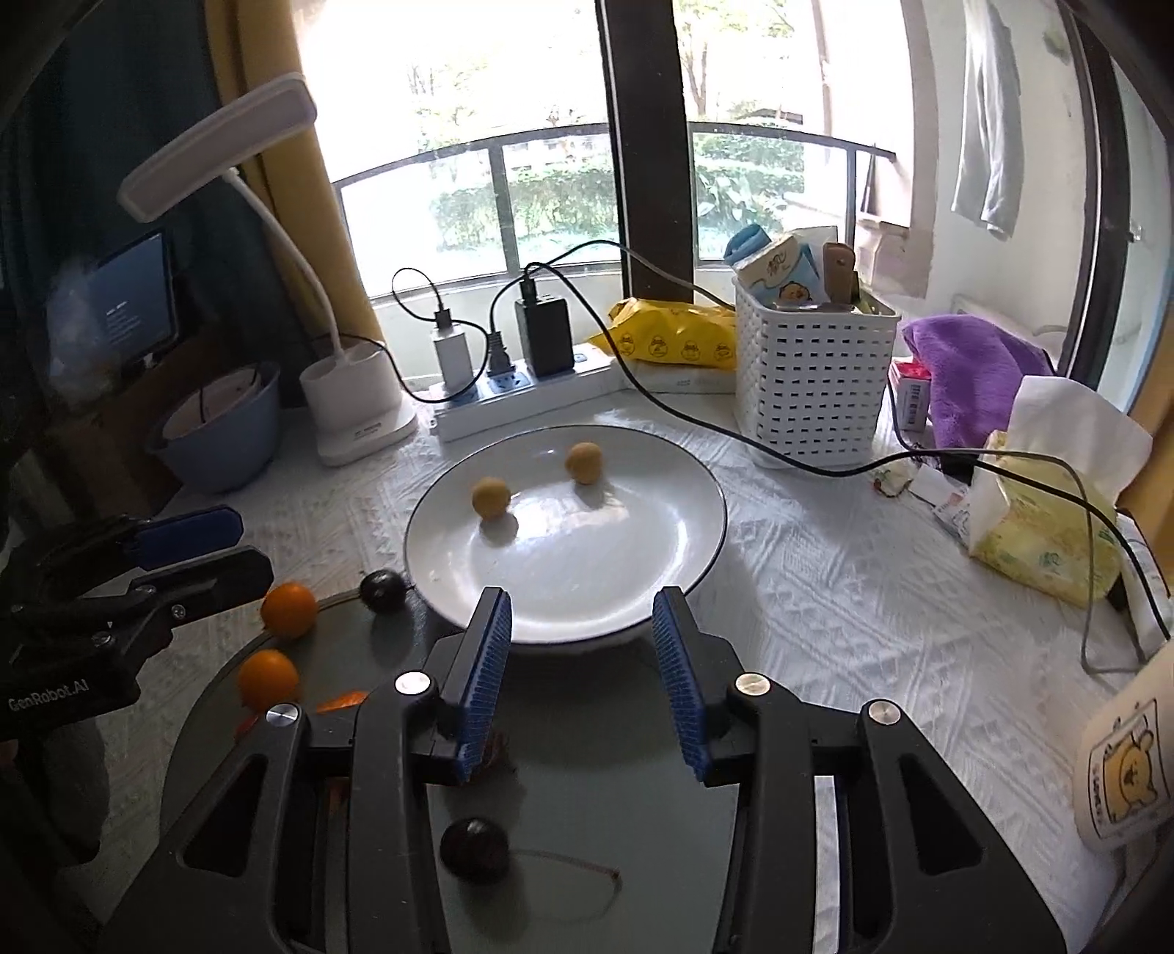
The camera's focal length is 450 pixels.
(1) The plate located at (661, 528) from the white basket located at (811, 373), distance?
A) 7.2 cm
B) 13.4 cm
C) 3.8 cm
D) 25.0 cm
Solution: B) 13.4 cm
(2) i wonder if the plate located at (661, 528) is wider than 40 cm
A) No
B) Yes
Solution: A) No
